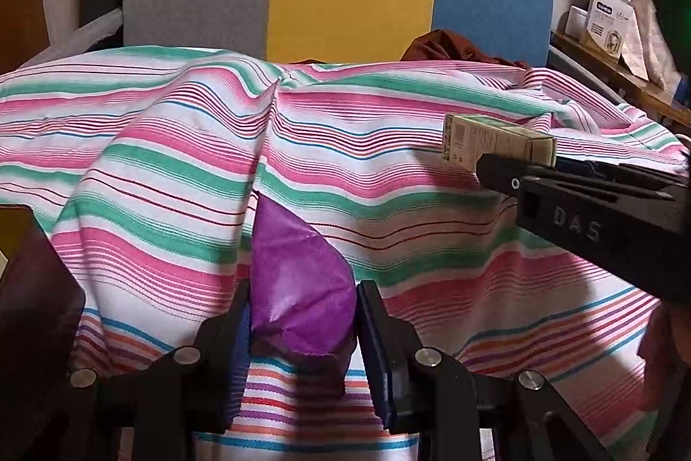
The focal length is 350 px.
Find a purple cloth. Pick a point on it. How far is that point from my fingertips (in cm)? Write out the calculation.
Where the fingertips would meet: pixel (303, 288), depth ≈ 13.1 cm
Purple cloth: pixel (296, 284), depth ≈ 10.1 cm
Forward = object depth − fingertip depth = 10.1 − 13.1 = -3.0 cm
Right of the fingertips ≈ -0.2 cm
Down from the fingertips ≈ -0.9 cm
Distance = √(forward² + right² + down²) = √((-3.0)² + (-0.2)² + (-0.9)²) = 3.1 cm
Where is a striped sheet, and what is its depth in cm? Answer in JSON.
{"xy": [171, 175], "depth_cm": 17.9}
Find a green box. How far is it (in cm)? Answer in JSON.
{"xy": [495, 138], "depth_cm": 16.7}
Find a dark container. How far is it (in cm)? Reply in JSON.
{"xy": [23, 312], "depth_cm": 8.7}
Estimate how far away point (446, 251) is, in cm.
16.4
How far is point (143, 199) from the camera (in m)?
0.16
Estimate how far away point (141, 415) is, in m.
0.05
